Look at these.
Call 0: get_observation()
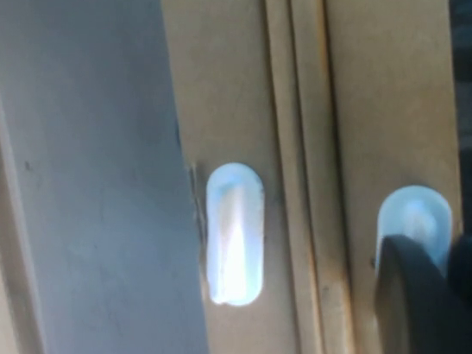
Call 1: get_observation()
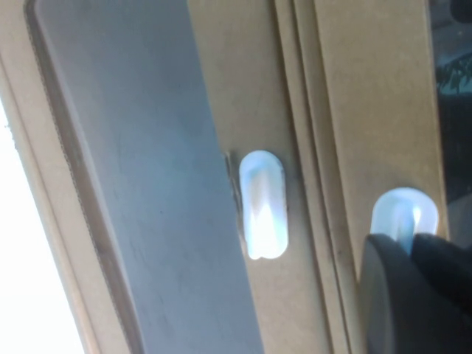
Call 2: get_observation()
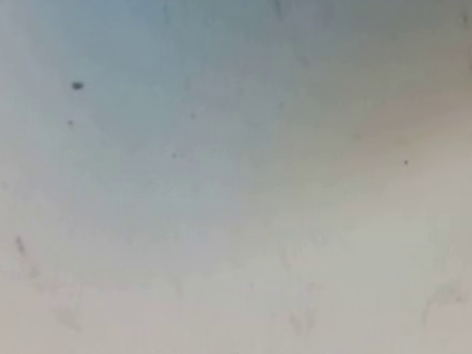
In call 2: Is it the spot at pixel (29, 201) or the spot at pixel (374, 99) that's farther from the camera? The spot at pixel (374, 99).
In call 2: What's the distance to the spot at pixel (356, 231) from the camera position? 34.1 centimeters.
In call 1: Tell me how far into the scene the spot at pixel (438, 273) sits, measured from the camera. 10.2 centimeters.
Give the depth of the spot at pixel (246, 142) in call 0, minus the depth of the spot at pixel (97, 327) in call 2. -15.8 centimeters.
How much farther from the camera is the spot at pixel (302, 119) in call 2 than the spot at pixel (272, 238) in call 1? 18.5 centimeters.
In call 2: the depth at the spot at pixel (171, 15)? 29.4 centimeters.
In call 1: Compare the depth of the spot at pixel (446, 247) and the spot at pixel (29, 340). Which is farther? The spot at pixel (29, 340).
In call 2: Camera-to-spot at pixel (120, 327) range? 28.8 centimeters.
